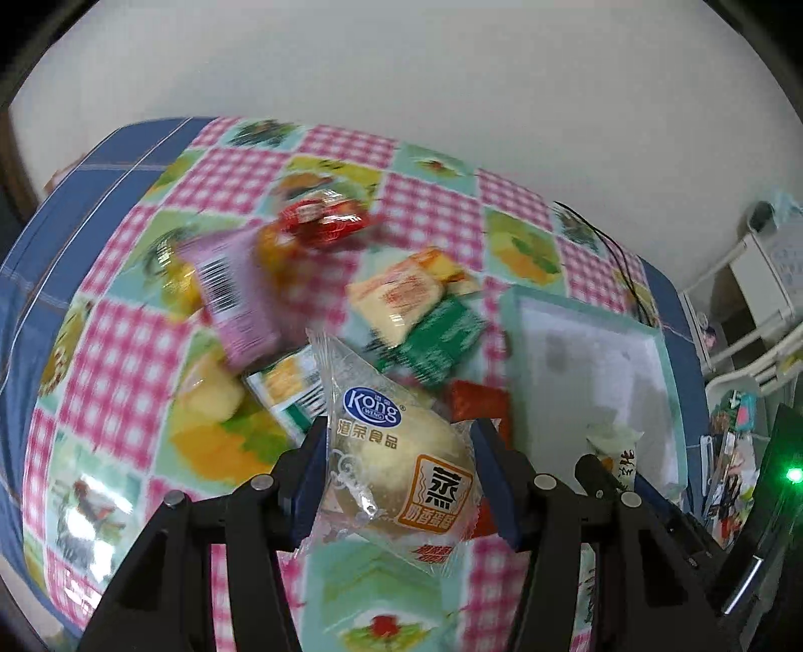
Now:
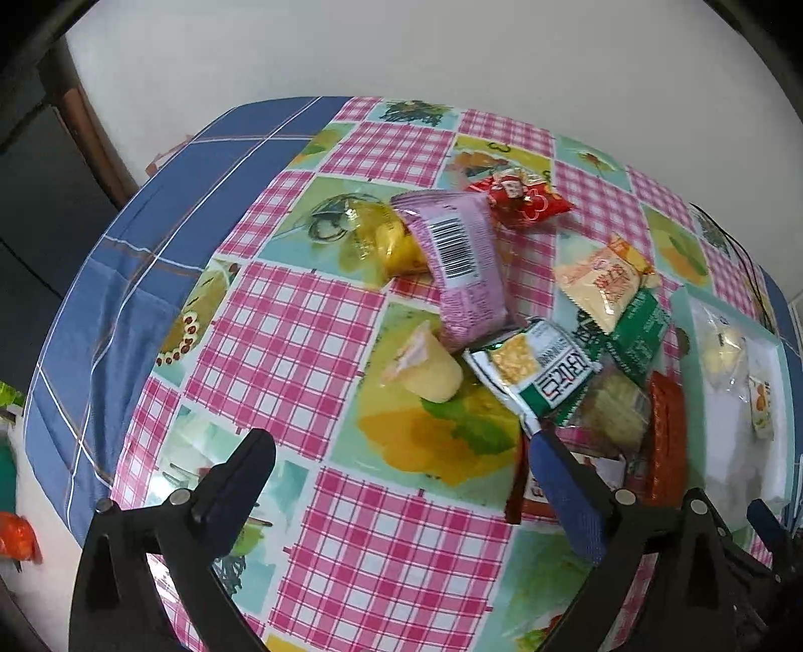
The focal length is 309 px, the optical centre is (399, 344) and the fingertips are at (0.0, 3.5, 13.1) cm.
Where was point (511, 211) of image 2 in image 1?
[308, 234]
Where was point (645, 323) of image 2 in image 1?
[445, 332]
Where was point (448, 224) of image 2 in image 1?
[216, 265]
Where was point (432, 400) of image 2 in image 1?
[217, 419]
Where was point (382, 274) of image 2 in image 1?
[189, 307]
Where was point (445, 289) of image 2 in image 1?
[218, 321]
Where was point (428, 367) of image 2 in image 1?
[204, 390]
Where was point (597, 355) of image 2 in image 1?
[385, 368]
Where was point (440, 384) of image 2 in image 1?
[220, 404]
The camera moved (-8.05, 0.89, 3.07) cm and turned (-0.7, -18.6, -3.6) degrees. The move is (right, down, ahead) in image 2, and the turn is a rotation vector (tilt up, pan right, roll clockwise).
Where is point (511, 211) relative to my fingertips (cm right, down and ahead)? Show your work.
Same point in image 1: (308, 234)
Lens distortion: too large to triangulate
Estimated depth ≈ 22.2 cm
Right of the camera ≈ 9.1 cm
Down from the camera ≈ -10.8 cm
Offset = (right, down, depth) - fingertips = (9.1, -10.8, 22.2) - (0.0, 3.5, 13.1) = (9.1, -14.3, 9.1) cm
Would the fingertips close on that exact spot? no
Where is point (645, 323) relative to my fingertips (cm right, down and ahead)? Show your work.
Same point in image 1: (445, 332)
Lens distortion: too large to triangulate
Estimated depth ≈ 18.5 cm
Right of the camera ≈ 19.3 cm
Down from the camera ≈ -1.7 cm
Offset = (right, down, depth) - fingertips = (19.3, -1.7, 18.5) - (0.0, 3.5, 13.1) = (19.3, -5.2, 5.4) cm
Would the fingertips close on that exact spot? no
